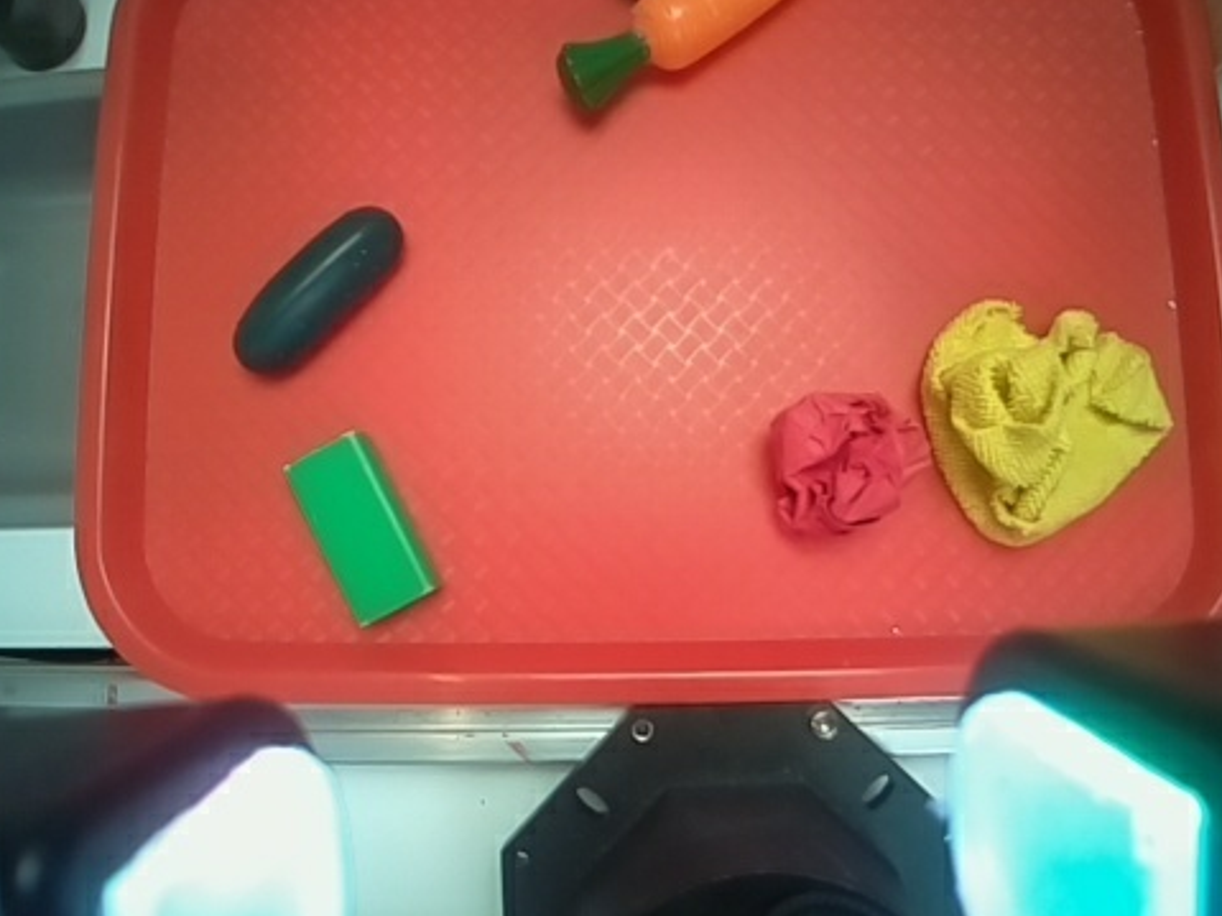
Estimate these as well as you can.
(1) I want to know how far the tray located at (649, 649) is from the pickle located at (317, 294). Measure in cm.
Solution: Estimated: 16.9 cm.
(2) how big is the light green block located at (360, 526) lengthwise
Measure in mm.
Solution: Probably 64 mm.
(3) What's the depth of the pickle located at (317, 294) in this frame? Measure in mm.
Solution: Estimated at 291 mm.
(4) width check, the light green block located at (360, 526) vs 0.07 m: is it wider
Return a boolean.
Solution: false
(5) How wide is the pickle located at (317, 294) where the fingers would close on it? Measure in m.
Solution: It measures about 0.028 m.
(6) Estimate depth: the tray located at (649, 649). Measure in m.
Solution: Roughly 0.290 m from the viewpoint.
